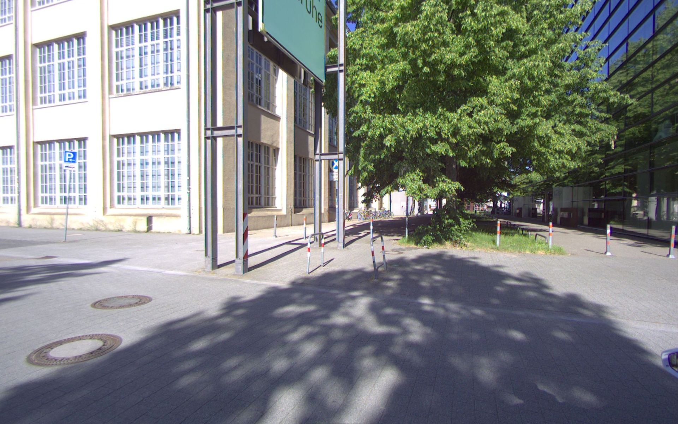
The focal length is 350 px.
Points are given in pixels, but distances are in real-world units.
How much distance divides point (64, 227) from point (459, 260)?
739 inches

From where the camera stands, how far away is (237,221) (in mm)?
7795

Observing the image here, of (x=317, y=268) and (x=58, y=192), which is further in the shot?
(x=58, y=192)

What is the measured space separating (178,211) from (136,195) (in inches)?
128

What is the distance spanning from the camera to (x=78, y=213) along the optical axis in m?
17.9

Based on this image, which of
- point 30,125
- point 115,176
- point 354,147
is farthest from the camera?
point 30,125

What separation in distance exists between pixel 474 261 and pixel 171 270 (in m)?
7.32

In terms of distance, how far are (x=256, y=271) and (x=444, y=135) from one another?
5.91 meters

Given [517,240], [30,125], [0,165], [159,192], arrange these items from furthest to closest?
1. [0,165]
2. [30,125]
3. [159,192]
4. [517,240]

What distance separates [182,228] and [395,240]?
960 cm

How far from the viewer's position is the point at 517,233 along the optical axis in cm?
1576

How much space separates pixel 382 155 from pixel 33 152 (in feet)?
65.6

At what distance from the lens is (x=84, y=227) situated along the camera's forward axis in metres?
17.5

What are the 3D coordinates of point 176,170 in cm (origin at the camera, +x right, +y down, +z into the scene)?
(-805, -204, 1697)

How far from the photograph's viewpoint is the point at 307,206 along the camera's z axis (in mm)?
25293

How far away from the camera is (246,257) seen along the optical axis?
923cm

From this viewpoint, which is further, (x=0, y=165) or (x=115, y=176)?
(x=0, y=165)

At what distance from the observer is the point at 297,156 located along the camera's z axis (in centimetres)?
2456

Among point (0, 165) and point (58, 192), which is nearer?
point (58, 192)

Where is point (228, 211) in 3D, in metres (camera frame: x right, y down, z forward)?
(-5.34, -0.13, 16.45)

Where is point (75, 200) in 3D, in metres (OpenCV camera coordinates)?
(-14.40, -0.76, 18.82)

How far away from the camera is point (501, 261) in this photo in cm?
922

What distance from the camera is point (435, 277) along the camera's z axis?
727cm
